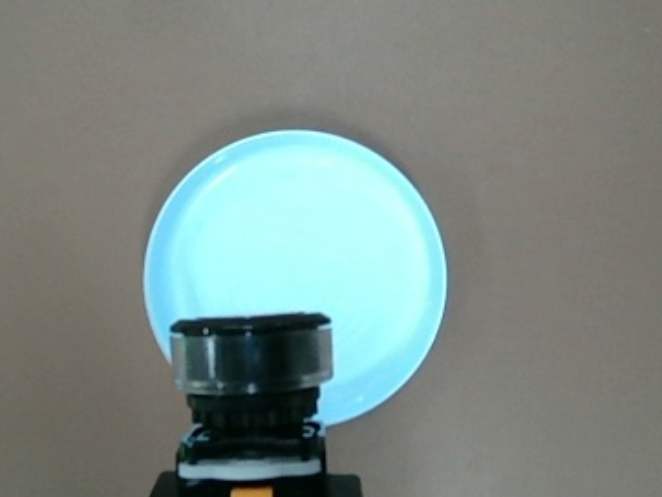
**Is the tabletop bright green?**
No, the surface is a brownish grey.

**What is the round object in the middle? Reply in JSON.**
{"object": "plate"}

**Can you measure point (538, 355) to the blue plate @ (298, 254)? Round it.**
17 cm

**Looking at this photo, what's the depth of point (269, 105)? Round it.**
44 cm

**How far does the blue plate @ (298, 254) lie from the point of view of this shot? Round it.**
45 cm

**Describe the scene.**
A shiny, pale blue dish sits on a plain brownish-grey surface. A black device with a clear or greyish cylindrical band reaches in from the bottom edge and covers part of it. Nothing else is on the surface.

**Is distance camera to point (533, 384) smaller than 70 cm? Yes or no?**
yes

